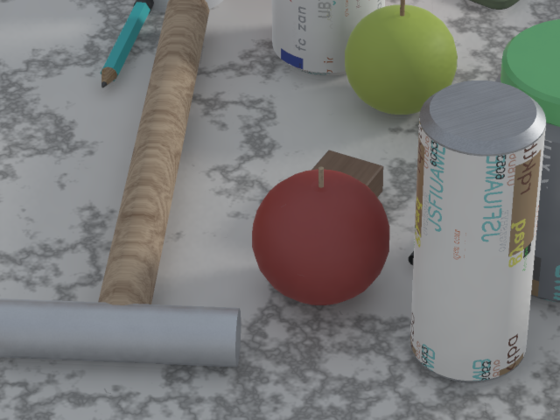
I want to know how far the hammer seen at 138,243 is from the camera. The camera sees the hammer seen at 138,243 at a depth of 0.919 m.
Of the two, the pencil seen at 125,41 and the can seen at 475,228, which is closest to the camera? Of the two, the pencil seen at 125,41 and the can seen at 475,228, the one nearest the camera is the can.
Do you think the spot at 123,99 or the spot at 394,304 is closer to the camera? When the spot at 123,99 and the spot at 394,304 are compared by distance to the camera, the closer is the spot at 394,304.
how far apart the spot at 123,99 and the spot at 394,304 The 3D distance between the spot at 123,99 and the spot at 394,304 comes to 0.225 m.
Find the distance between the spot at 175,72 and the camera. The spot at 175,72 is at a depth of 1.036 m.
Does the spot at 202,240 fall at a range of less than 0.7 m from the camera? no
How far away does the spot at 31,255 sit from the point where this was shot? The spot at 31,255 sits 0.953 m from the camera.
Give me the direct distance from the hammer seen at 138,243 to the can seen at 475,228. The segment joining the hammer seen at 138,243 and the can seen at 475,228 has a length of 0.181 m.
